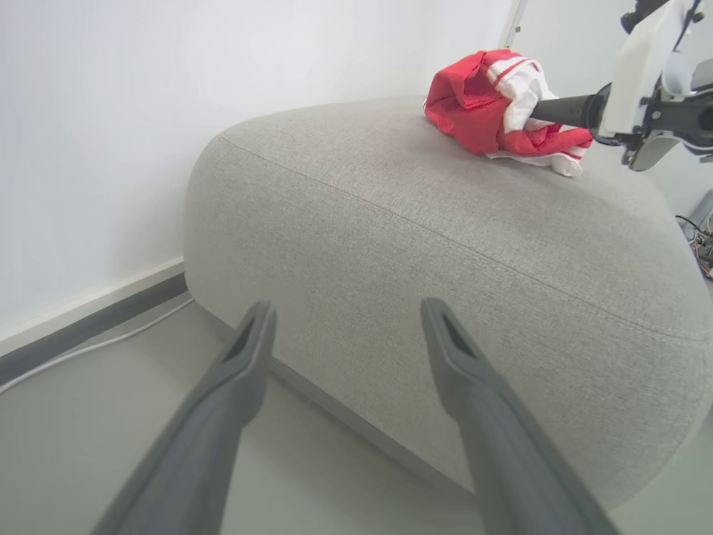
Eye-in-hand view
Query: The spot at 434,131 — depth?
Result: 17.6 inches
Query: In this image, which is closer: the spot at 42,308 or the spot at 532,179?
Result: the spot at 532,179
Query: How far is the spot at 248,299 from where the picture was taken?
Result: 16.0 inches
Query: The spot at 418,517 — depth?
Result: 16.8 inches
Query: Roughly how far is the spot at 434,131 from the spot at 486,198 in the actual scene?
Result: 6.4 inches
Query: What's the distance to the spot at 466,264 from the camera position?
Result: 11.3 inches
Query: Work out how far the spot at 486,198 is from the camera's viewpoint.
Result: 12.8 inches
